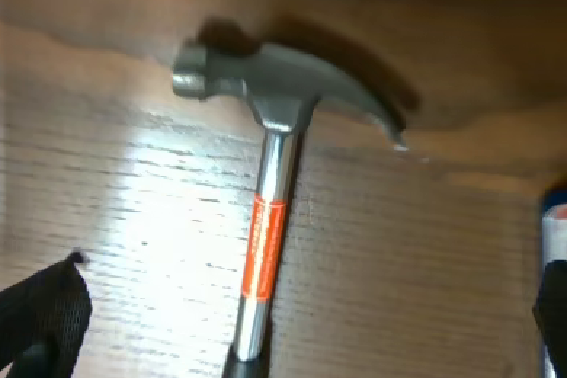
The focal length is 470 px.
Could you tell me the side and height adjustment to line the gripper up with the hammer at column 281, row 79, in mm?
8 mm left and 30 mm up, roughly.

fingertips to the hammer at column 281, row 79, forward component along the gripper's axis only, in mm?
50 mm or so.

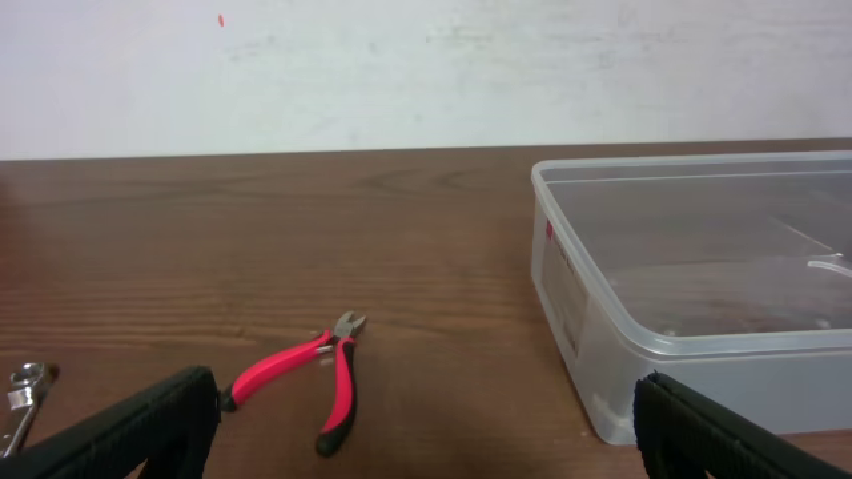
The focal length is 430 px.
fingertips to the container at column 694, row 245, forward component along the gripper's axis only, in mm?
275 mm or so.

